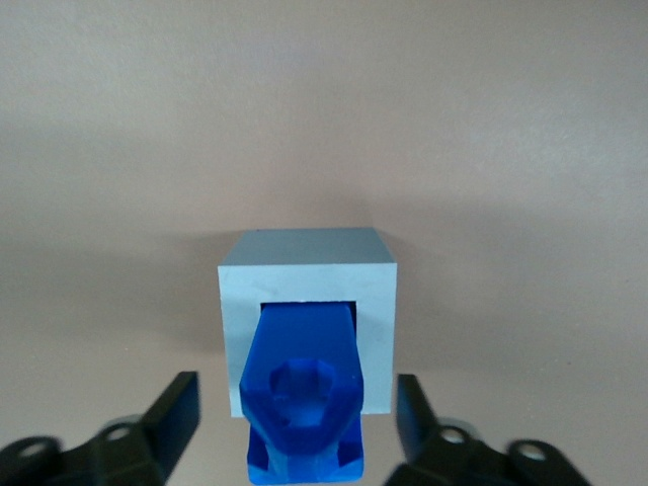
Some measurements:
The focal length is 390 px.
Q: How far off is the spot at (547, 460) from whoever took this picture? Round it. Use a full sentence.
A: The spot at (547, 460) sits 9 centimeters from the camera.
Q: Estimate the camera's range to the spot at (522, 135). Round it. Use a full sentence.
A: The camera's distance to the spot at (522, 135) comes out to 27 centimeters.
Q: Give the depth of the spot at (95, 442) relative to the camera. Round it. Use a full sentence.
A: In camera coordinates, the spot at (95, 442) has a depth of 9 centimeters.
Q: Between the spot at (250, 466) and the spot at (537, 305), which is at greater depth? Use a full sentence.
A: Checking the spot at (250, 466) against the spot at (537, 305), the farther from the camera turns out to be the spot at (537, 305).
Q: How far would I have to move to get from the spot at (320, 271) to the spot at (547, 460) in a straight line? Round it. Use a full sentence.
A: The real-world distance between the spot at (320, 271) and the spot at (547, 460) is approximately 13 centimeters.
